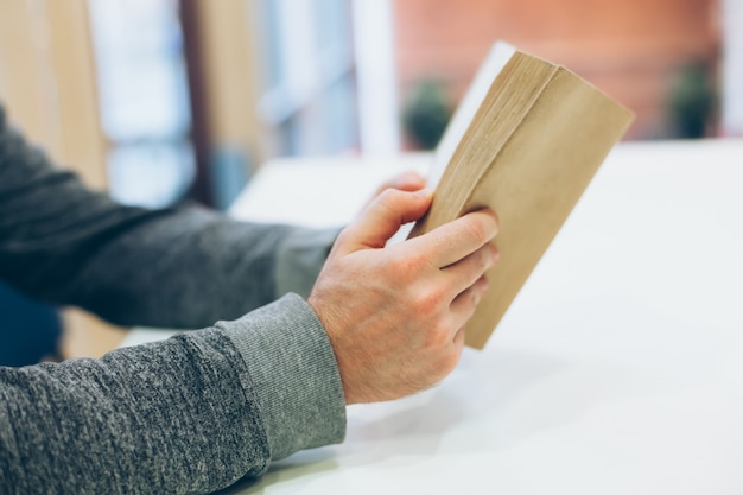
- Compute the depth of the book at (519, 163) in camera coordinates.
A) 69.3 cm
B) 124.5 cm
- A)
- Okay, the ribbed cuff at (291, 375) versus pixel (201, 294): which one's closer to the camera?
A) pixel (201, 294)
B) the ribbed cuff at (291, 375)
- B)
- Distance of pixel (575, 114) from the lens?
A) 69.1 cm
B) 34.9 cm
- A)
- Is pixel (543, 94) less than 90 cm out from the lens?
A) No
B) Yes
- B)
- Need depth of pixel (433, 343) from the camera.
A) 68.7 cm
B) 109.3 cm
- A)
